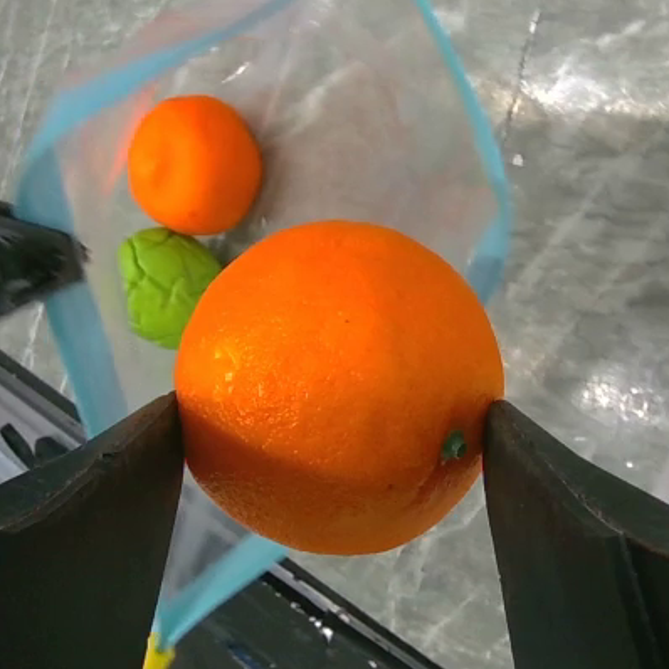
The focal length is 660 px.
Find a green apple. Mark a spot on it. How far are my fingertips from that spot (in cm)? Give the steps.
Where the fingertips would meet: at (332, 415), depth ≈ 14.9 cm
Green apple: at (170, 283), depth ≈ 35.9 cm
Forward = object depth − fingertip depth = 35.9 − 14.9 = 21.0 cm
Right of the fingertips ≈ -9.6 cm
Down from the fingertips ≈ -4.5 cm
Total distance = √(forward² + right² + down²) = √(21.0² + (-9.6)² + (-4.5)²) = 23.5 cm
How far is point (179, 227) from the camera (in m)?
0.356
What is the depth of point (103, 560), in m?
0.099
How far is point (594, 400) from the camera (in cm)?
27.9
